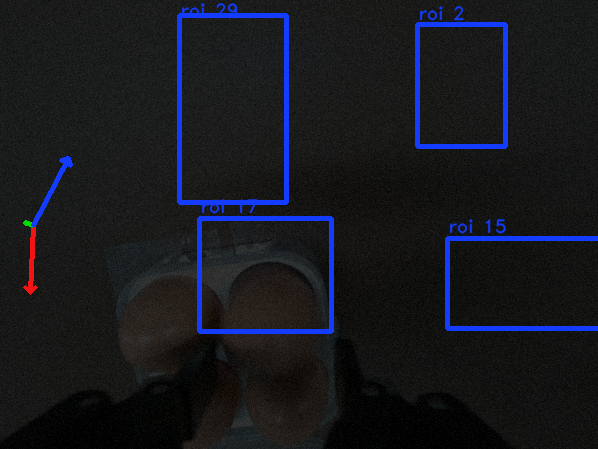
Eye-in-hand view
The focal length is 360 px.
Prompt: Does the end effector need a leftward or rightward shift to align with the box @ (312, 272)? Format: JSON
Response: {"value": "right"}

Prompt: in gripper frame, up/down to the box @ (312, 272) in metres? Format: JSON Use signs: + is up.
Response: {"up_m": 0.04}

